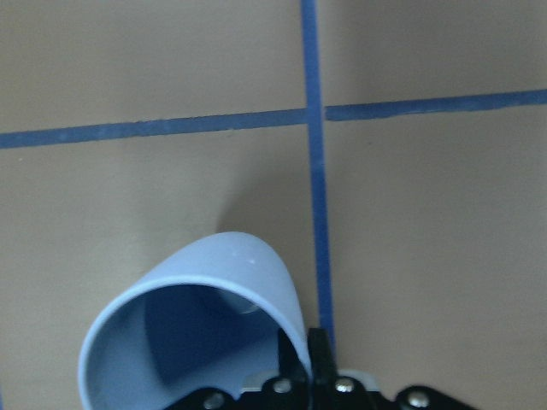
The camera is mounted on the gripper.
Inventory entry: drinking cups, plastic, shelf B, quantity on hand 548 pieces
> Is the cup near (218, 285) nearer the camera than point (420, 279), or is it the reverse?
The cup near (218, 285)
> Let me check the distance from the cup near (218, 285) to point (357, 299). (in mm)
160 mm
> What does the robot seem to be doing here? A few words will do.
Picking up or placing a cup
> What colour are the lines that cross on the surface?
The crossing lines are blue.
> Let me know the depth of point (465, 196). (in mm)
262 mm
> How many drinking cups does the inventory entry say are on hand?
The entry lists 548 pieces on hand.
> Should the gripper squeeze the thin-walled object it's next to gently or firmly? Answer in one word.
Gently
